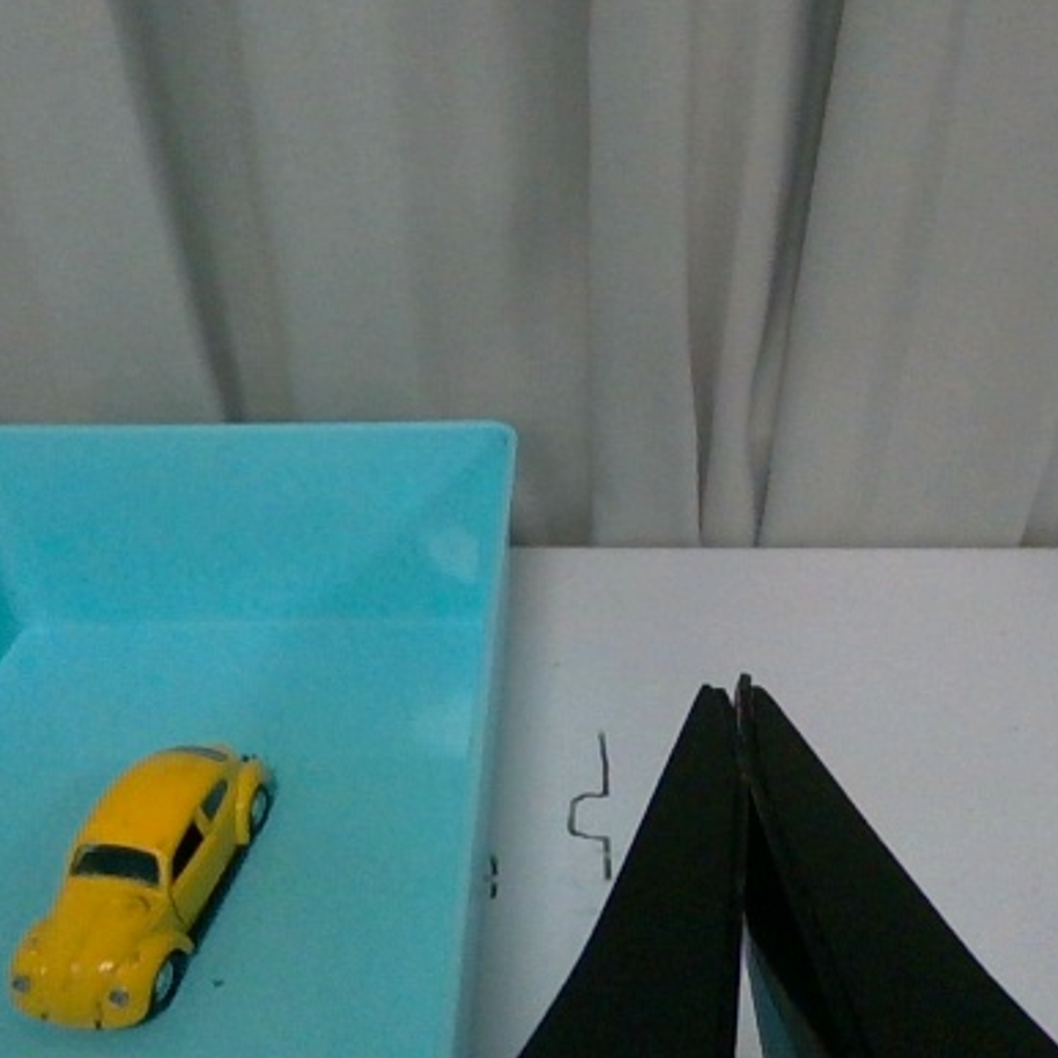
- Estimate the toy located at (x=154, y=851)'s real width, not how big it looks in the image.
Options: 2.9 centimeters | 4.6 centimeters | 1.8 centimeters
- 4.6 centimeters
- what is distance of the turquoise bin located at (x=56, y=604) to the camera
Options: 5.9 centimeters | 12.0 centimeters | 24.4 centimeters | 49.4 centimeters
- 49.4 centimeters
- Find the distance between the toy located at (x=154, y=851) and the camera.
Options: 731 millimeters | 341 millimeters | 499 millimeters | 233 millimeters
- 341 millimeters
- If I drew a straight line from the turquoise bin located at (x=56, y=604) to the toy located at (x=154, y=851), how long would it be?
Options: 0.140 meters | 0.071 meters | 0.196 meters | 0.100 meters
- 0.196 meters
